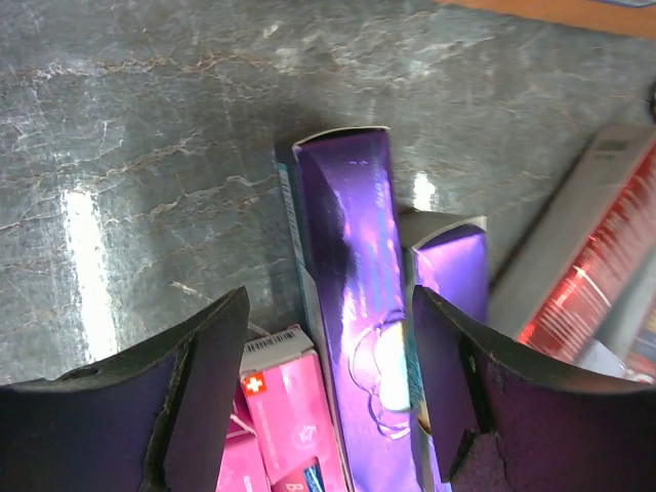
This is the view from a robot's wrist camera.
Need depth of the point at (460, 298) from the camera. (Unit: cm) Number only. 19.1
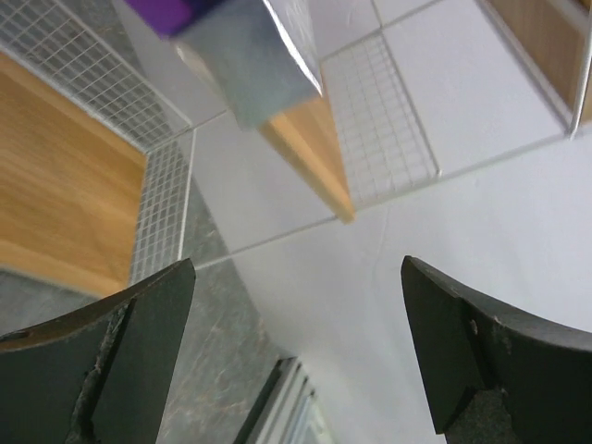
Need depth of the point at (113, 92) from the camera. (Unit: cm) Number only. 42.9
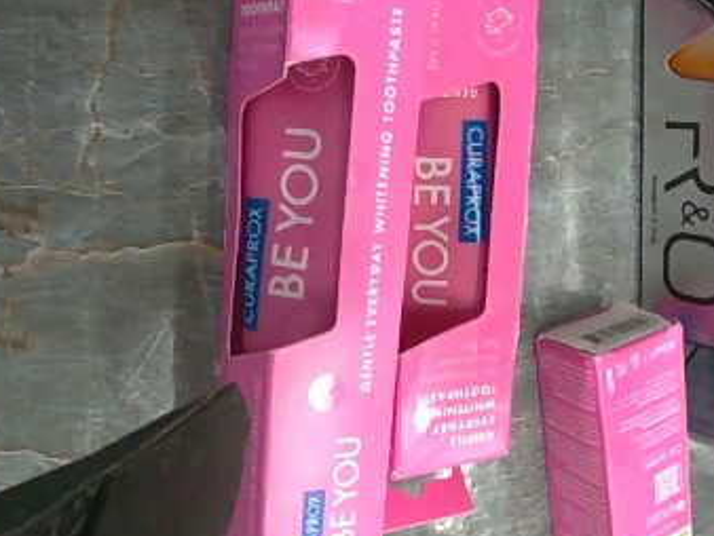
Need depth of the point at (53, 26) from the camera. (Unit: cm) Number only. 19.4
